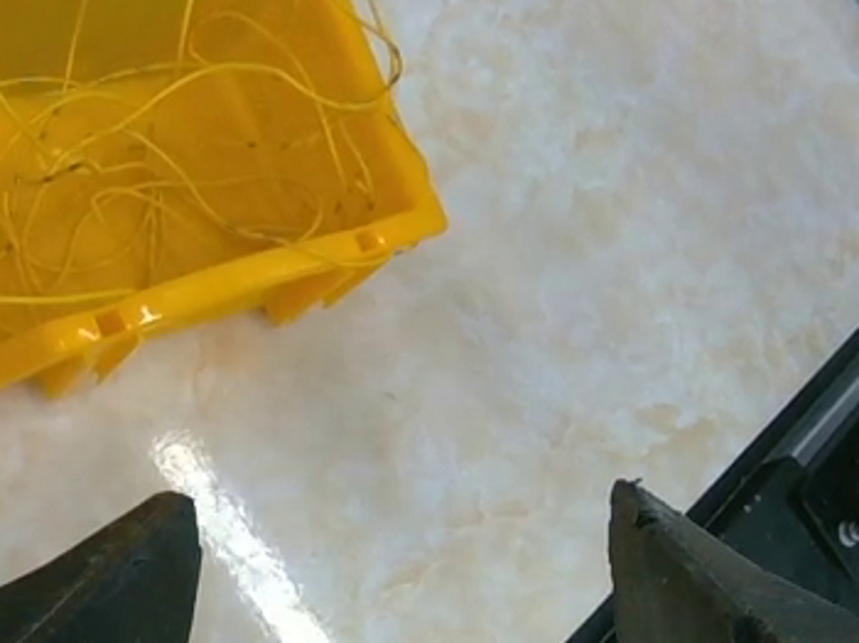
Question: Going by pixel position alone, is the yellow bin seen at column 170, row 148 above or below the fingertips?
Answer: above

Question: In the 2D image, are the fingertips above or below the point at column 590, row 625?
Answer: above

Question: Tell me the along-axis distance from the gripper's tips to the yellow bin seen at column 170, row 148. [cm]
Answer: 22.4

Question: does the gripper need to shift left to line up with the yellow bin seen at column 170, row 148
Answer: yes

